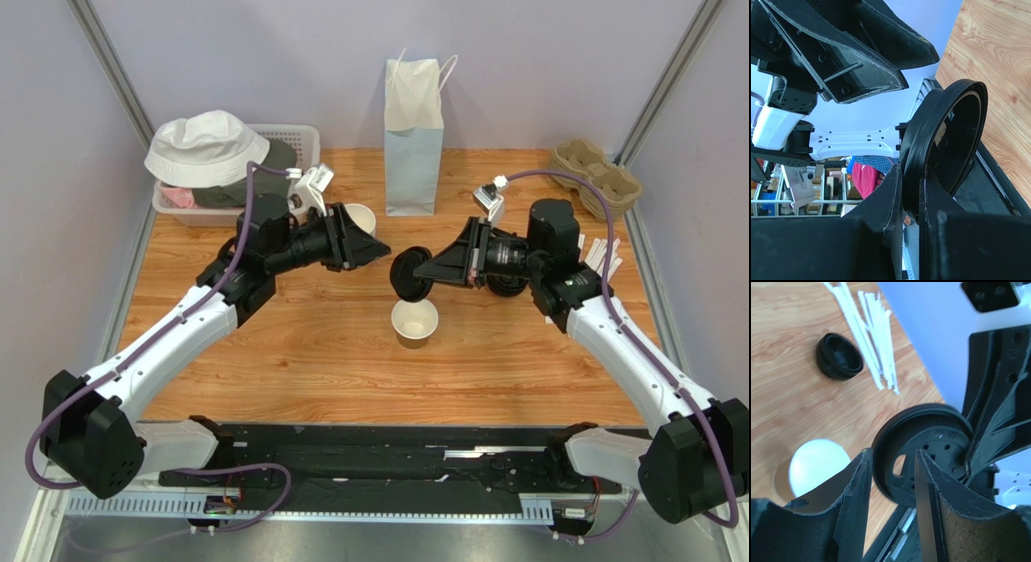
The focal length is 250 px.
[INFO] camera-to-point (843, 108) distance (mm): 883
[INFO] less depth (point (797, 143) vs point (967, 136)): point (967, 136)
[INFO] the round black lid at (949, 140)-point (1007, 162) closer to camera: round black lid at (949, 140)
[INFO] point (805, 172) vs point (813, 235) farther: point (805, 172)
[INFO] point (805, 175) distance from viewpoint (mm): 1059
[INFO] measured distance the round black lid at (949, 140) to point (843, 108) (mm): 741
